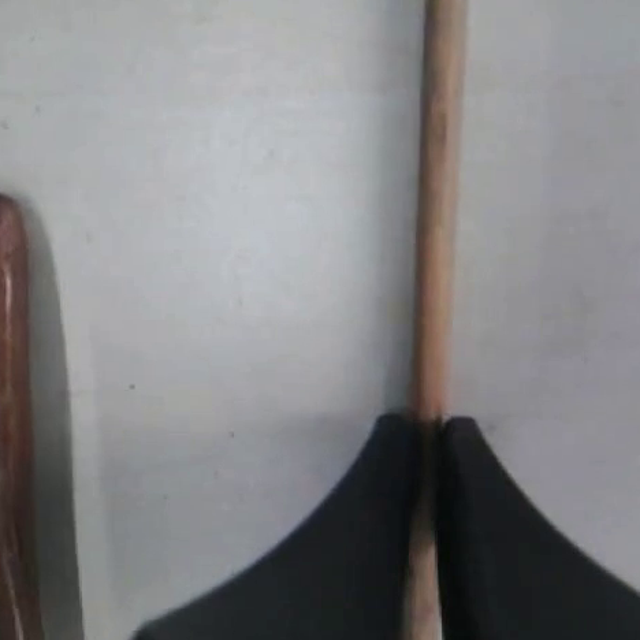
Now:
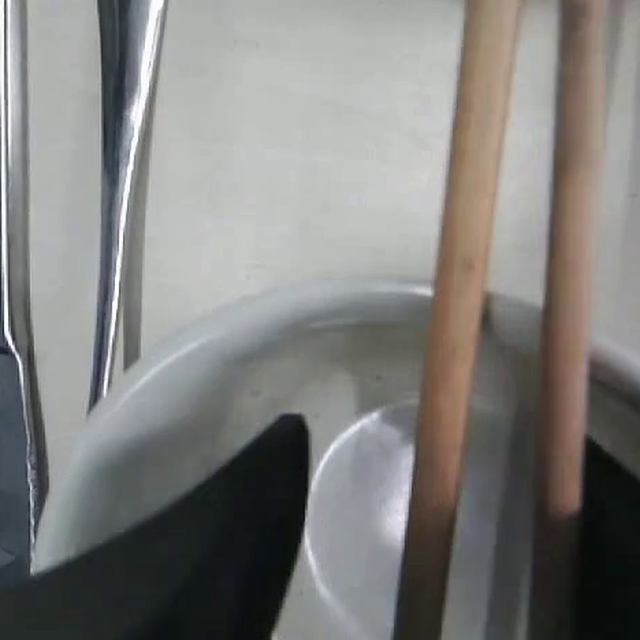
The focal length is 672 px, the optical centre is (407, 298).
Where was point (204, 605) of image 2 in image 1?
on the gripper
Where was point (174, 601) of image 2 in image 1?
on the gripper
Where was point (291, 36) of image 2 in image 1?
out of view
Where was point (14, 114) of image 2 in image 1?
out of view
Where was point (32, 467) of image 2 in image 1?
out of view
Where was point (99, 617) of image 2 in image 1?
on the gripper
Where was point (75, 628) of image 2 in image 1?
on the gripper
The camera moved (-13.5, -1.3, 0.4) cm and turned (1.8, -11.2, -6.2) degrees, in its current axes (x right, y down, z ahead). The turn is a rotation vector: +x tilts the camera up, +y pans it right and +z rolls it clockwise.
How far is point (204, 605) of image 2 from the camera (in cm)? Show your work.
In image 1: it moves with the camera, so can't triangulate
Estimated depth ≈ 6.8 cm
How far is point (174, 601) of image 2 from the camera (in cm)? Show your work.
In image 1: it moves with the camera, so can't triangulate
Estimated depth ≈ 6.1 cm
